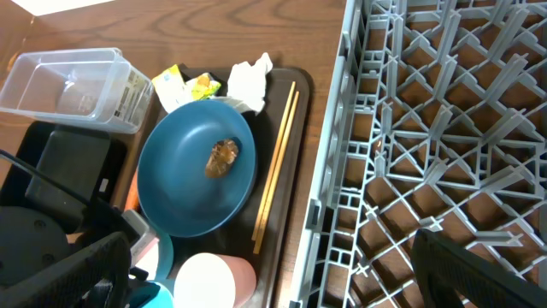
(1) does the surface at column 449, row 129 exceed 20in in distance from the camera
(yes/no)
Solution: No.
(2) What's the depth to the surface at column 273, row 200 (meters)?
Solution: Roughly 0.385m.
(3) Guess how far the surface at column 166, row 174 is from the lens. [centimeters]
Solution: Roughly 45.3cm.
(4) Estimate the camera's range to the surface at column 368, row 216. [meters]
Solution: Roughly 0.327m.
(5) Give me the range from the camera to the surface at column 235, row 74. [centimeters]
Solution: Roughly 44.2cm.
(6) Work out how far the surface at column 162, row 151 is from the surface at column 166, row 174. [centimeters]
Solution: Roughly 3.8cm.
